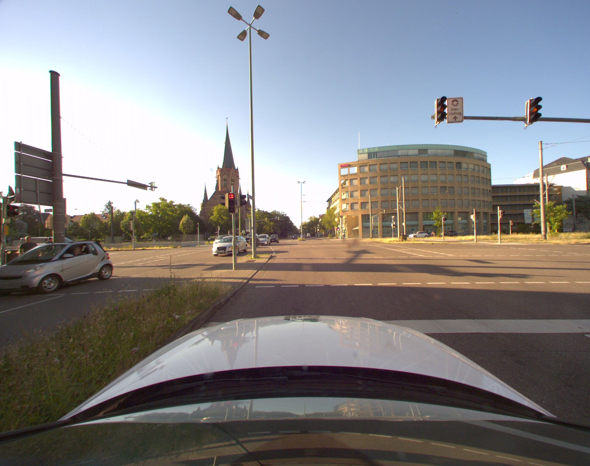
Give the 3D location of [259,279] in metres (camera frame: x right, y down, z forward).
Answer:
(-1.31, 1.58, 7.38)

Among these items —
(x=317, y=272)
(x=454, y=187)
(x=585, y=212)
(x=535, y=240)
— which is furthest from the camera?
(x=585, y=212)

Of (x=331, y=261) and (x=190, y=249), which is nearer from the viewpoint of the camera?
(x=331, y=261)

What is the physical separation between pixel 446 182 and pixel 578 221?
53.7m

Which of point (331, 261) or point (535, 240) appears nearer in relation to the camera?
point (331, 261)

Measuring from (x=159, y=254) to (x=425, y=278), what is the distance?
21.2 m

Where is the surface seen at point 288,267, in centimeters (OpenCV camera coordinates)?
(-45, 154, 954)

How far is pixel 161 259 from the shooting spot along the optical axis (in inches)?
636

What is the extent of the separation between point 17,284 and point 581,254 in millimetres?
25233

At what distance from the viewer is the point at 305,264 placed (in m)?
10.2

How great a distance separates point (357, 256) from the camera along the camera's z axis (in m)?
13.2

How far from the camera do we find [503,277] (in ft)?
22.6

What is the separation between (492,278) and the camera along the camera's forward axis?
6.75m

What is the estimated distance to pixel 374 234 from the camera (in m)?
63.3

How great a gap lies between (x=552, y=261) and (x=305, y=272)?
1145 centimetres

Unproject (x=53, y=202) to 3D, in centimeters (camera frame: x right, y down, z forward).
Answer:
(-1472, -172, 1323)

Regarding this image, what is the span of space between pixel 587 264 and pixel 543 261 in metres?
1.25

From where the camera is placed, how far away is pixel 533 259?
422 inches

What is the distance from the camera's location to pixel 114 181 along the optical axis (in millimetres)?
16980

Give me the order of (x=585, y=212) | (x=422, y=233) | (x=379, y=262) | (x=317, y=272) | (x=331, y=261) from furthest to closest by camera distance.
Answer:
(x=585, y=212)
(x=422, y=233)
(x=331, y=261)
(x=379, y=262)
(x=317, y=272)

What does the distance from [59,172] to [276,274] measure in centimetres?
1547

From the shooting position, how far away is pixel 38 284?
6.88 m

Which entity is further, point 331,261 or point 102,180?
point 102,180
